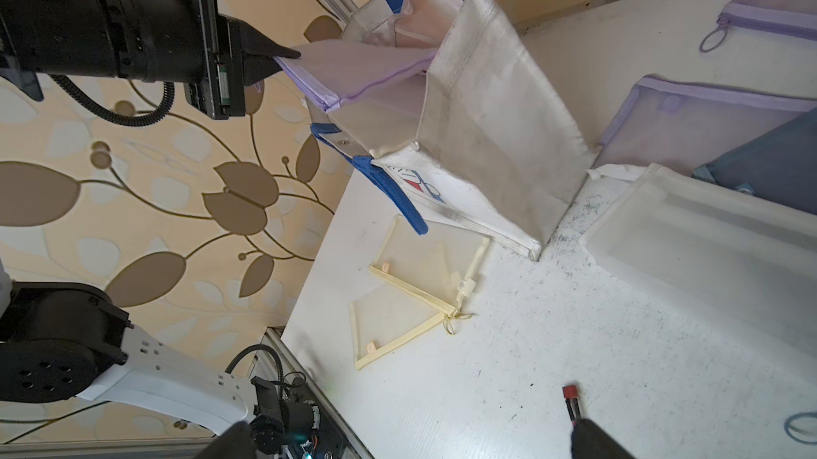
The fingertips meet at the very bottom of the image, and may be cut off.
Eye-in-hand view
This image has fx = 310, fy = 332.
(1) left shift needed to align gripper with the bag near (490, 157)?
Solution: no
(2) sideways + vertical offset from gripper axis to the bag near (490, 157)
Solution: right: 8.1cm, then up: 3.5cm
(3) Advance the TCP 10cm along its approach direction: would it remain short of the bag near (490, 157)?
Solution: yes
